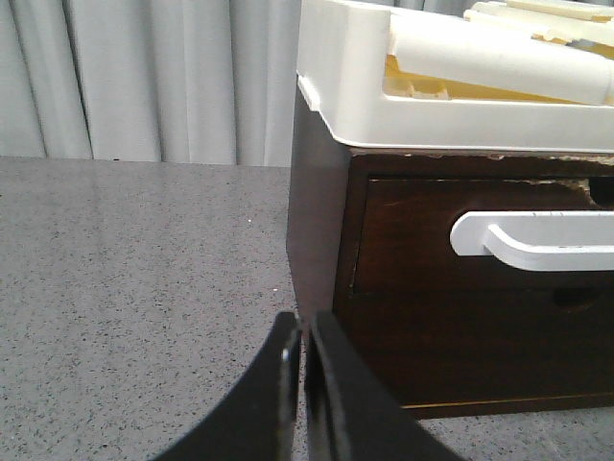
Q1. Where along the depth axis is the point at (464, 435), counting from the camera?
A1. 347 millimeters

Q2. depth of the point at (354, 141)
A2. 264 millimeters

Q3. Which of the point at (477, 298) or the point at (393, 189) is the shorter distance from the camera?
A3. the point at (393, 189)

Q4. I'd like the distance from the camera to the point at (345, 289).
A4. 294 millimeters

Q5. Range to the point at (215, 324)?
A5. 435 millimeters

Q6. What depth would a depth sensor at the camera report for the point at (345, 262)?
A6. 285 millimeters

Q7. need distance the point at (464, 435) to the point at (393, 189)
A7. 203 millimeters

